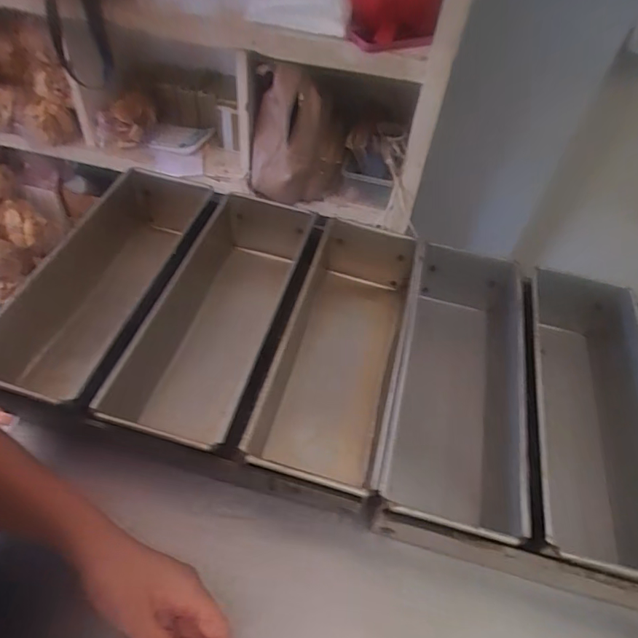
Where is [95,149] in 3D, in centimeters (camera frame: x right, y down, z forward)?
(-58.1, -43.9, 120.8)

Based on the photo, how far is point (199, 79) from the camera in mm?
1218

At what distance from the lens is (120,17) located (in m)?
0.995

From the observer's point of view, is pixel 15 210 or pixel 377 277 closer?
pixel 377 277

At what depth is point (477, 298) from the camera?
1.949ft

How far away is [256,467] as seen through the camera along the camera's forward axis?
1.259 ft

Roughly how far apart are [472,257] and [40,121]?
114.2cm

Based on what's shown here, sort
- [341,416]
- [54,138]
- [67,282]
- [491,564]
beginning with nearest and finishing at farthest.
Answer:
[491,564], [341,416], [67,282], [54,138]

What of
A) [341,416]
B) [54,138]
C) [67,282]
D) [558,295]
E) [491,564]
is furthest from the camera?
[54,138]

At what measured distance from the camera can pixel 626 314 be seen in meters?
0.544

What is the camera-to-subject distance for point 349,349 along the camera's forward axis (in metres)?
0.546

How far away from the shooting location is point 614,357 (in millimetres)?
553

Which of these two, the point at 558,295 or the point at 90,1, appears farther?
the point at 90,1

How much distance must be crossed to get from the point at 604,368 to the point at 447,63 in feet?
2.054

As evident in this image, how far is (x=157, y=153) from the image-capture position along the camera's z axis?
4.075 ft

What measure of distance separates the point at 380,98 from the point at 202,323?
2.641 feet

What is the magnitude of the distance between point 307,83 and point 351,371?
2.288 ft

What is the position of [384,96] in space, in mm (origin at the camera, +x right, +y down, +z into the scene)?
(154, -526, 1101)

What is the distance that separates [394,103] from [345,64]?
0.214 m

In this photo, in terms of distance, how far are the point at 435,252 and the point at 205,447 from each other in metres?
0.351

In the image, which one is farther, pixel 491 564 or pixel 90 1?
pixel 90 1

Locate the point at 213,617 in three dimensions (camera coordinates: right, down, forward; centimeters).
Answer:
(-7.5, 21.0, 32.8)

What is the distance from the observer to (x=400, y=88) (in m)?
0.995
